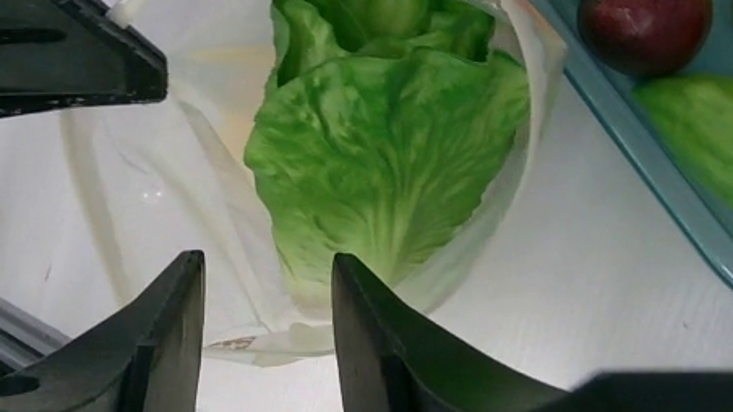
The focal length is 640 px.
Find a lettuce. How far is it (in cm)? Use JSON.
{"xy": [391, 114], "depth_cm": 22.0}
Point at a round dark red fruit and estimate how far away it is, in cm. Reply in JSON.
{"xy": [644, 20], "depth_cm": 30.2}
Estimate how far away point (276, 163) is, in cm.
23.5
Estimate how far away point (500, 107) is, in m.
0.228
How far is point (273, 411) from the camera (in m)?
0.439
